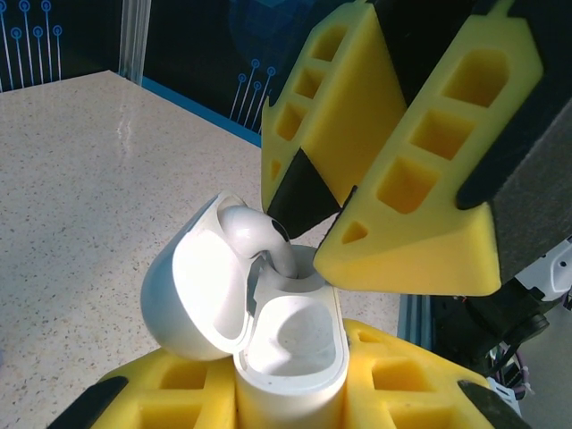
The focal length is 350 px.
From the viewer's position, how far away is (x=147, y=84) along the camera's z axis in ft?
2.592

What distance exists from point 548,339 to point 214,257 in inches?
27.35

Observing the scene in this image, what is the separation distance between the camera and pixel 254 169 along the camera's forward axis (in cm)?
64.3

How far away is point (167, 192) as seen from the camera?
0.510m

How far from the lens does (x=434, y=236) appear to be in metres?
0.062

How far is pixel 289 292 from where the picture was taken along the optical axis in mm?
82

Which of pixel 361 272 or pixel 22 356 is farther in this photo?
pixel 22 356

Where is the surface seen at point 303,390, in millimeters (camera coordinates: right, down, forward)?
(3, 29, 56)

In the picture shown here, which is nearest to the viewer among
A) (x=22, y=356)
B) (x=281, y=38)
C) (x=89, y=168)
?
(x=22, y=356)

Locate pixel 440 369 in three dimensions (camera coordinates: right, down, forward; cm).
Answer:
(2.9, 2.9, 6.5)

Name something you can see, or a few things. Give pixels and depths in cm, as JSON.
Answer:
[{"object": "open charging case", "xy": [206, 286], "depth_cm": 6.3}]

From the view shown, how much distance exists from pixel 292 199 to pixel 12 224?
16.35 inches

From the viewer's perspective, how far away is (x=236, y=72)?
726 mm

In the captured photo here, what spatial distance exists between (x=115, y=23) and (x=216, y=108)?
0.256 meters

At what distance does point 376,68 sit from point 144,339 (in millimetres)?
333

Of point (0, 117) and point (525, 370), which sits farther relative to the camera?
point (0, 117)

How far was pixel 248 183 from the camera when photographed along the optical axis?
602 mm

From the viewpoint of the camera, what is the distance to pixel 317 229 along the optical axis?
57.0 centimetres
